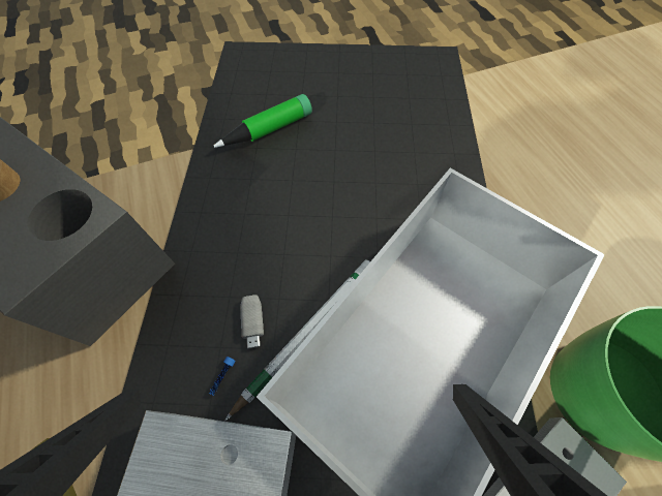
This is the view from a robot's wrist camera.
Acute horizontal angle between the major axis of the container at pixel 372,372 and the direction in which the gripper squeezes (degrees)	50
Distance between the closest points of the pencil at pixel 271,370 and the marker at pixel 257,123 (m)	0.14
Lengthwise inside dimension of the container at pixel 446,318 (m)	0.17
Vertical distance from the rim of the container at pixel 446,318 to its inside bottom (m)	0.05
